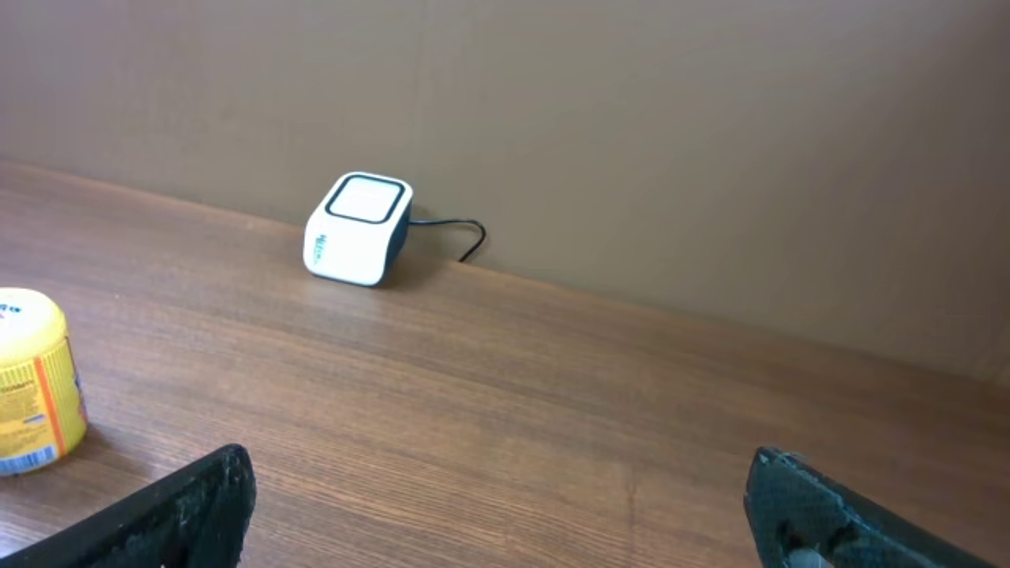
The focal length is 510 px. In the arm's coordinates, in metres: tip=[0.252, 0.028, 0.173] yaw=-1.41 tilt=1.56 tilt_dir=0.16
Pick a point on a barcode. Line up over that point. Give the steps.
Barcode: pixel (26, 464)
Where the gripper would land: below the image
Offset right in the image ≈ -0.232 m
Offset up in the image ≈ 0.136 m
Image right, in the arm's axes = (cos(yaw), sin(yaw)) = (cos(-1.41), sin(-1.41)) = (0.160, -0.987)
Image up, in the arm's axes = (-sin(yaw), cos(yaw)) = (0.987, 0.160)
Move = offset right × image right + offset up × image up = -0.232 × (0.160, -0.987) + 0.136 × (0.987, 0.160) = (0.097, 0.251) m
New position = tip + move = (0.252, 0.028) + (0.097, 0.251) = (0.349, 0.279) m
Distance to move = √(0.097² + 0.251²) = 0.269 m
Already lined up (within 0.02 m)? 0.269 ≥ 0.02, so no
